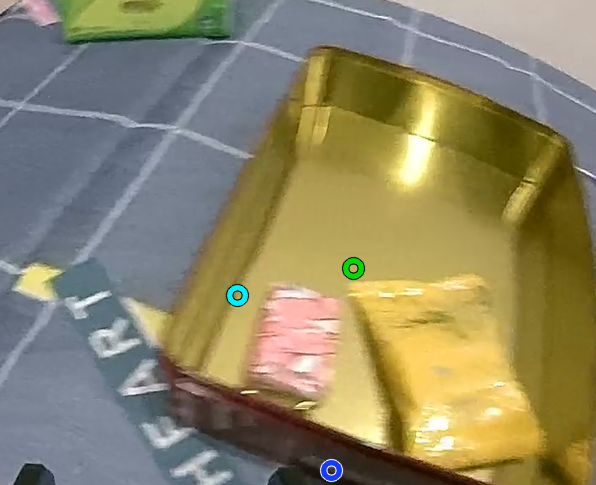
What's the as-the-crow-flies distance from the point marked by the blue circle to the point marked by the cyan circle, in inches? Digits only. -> 3.7
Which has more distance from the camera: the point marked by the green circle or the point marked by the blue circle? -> point marked by the green circle
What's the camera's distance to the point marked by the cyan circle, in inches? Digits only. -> 9.4
